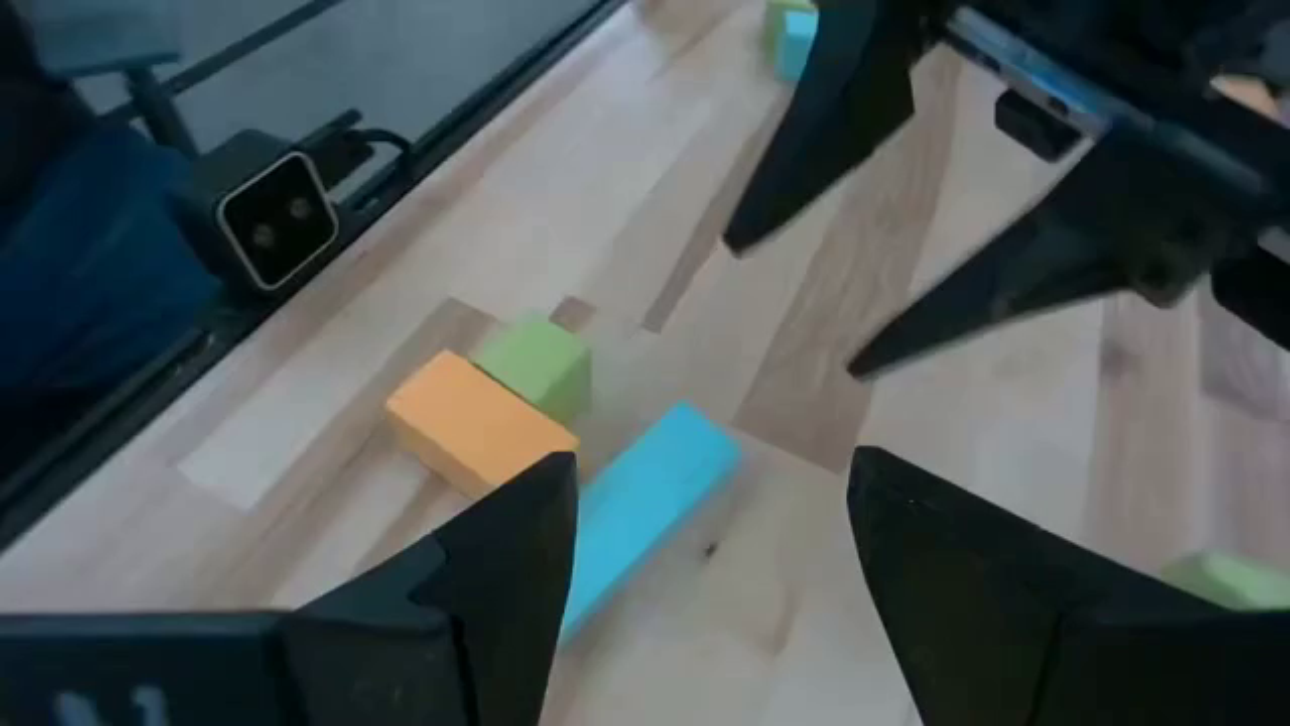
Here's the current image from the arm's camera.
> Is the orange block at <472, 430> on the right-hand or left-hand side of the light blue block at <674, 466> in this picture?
left
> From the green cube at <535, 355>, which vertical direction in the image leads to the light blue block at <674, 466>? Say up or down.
down
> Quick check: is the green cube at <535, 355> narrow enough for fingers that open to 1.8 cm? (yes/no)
No.
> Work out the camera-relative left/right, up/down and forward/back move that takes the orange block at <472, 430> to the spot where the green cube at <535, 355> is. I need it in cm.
right: 1.7, up: 2.4, forward: 1.8
